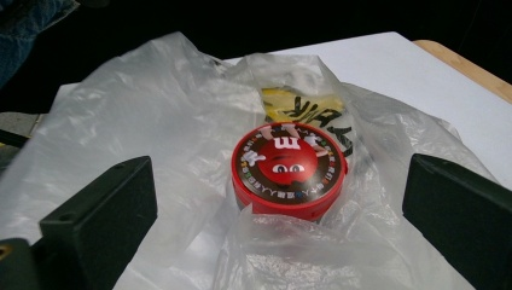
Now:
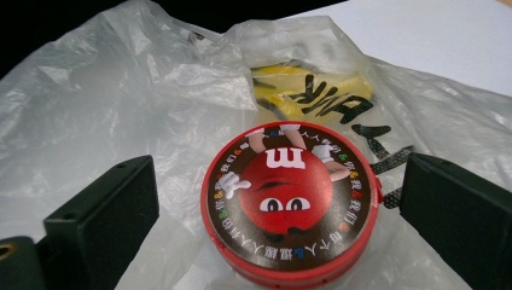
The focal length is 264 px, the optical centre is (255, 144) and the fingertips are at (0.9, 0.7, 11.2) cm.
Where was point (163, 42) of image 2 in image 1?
[194, 64]
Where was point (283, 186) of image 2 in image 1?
[286, 158]
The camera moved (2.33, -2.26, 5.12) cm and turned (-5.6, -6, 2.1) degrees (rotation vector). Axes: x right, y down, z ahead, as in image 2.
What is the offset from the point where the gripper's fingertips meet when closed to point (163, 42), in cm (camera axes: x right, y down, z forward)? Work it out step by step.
In image 1: (194, 64)
Lens distortion: small
Corrected for the turn = (194, 64) rotated by (5.6, 6, -2.1) degrees = (218, 39)
Shift in x = 218 − 163 = 55 px
Pixels from centre = 218 − 255 = -37 px
Depth = (focal length × move right − pixels from centre × move ahead) ÷ shift = (264 × 2.33 − (-37) × 5.12) ÷ 55 = (615.12 − (-189.44)) ÷ 55 = 804.56 ÷ 55 = 14.6 cm
Right of the camera = (x − centre x) × depth ÷ focal length = (163 − 255) × 14.6 ÷ 264 = -5.1 cm
Down from the camera = (y − centre y) × depth ÷ focal length = (42 − 144) × 14.6 ÷ 264 = -5.6 cm
Offset = (right, down, depth) − fingertips = (-5.1, -5.6, 14.6) − (0.9, 0.7, 11.2) = (-6.0, -6.3, 3.4) cm
If I closed now, would that point be between the fingertips? no
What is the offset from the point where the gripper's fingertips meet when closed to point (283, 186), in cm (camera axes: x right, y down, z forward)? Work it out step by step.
In image 1: (286, 158)
Lens distortion: small
Corrected for the turn = (286, 158) rotated by (5.6, 6, -2.1) degrees = (315, 130)
Shift in y = 130 − 186 = -56 px
Pixels from centre = 130 − 144 = -14 px
Depth = (focal length × move down − pixels from centre × move ahead) ÷ shift = (264 × (-2.26) − (-14) × 5.12) ÷ (-56) = (-596.64 − (-71.68)) ÷ (-56) = -524.96 ÷ (-56) = 9.4 cm
Right of the camera = (x − centre x) × depth ÷ focal length = (283 − 255) × 9.4 ÷ 264 = 1.0 cm
Down from the camera = (y − centre y) × depth ÷ focal length = (186 − 144) × 9.4 ÷ 264 = 1.5 cm
Offset = (right, down, depth) − fingertips = (1.0, 1.5, 9.4) − (0.9, 0.7, 11.2) = (0.1, 0.8, -1.8) cm
If I closed now, would that point be between the fingertips? yes
